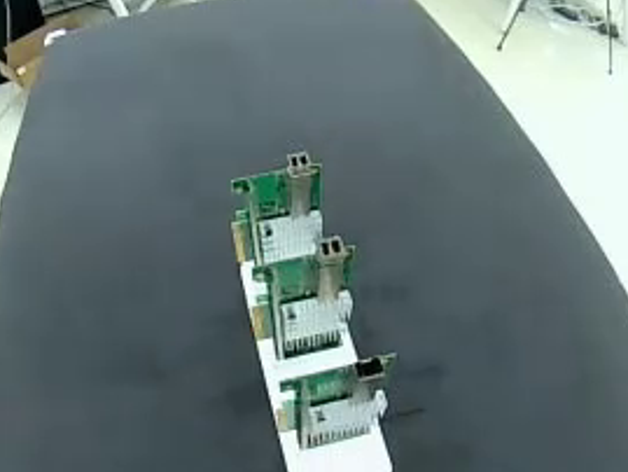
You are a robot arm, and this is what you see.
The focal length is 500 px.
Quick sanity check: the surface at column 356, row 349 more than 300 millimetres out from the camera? Yes.
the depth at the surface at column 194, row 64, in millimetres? 701
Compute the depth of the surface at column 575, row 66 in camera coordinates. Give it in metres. 2.233
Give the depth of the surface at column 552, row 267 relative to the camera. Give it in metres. 0.476
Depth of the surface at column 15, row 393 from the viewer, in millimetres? 383
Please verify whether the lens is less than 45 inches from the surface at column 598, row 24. No.
